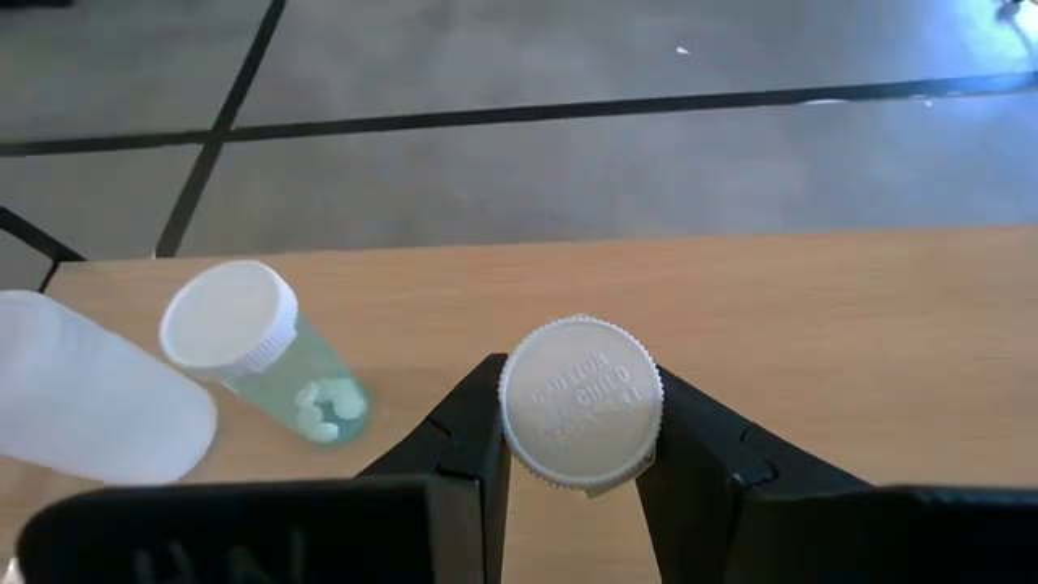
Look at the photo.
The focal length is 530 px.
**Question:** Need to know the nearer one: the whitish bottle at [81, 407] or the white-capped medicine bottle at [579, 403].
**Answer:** The white-capped medicine bottle

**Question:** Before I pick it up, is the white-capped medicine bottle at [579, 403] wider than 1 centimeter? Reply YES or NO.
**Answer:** YES

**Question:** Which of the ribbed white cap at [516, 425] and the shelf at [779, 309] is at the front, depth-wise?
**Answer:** The ribbed white cap

